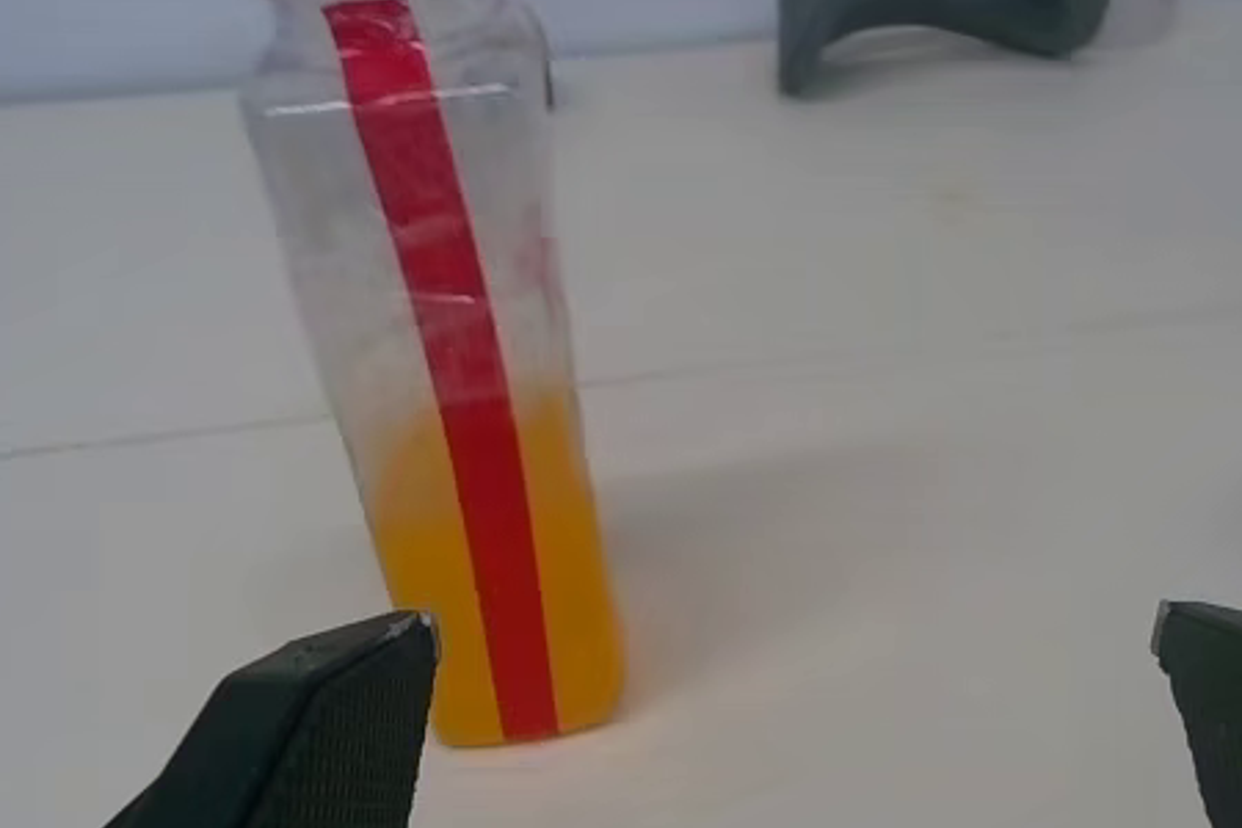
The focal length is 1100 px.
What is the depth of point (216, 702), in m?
0.074
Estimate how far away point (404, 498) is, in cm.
17.6
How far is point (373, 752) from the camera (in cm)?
8.4
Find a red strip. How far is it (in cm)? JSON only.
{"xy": [382, 56], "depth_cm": 14.1}
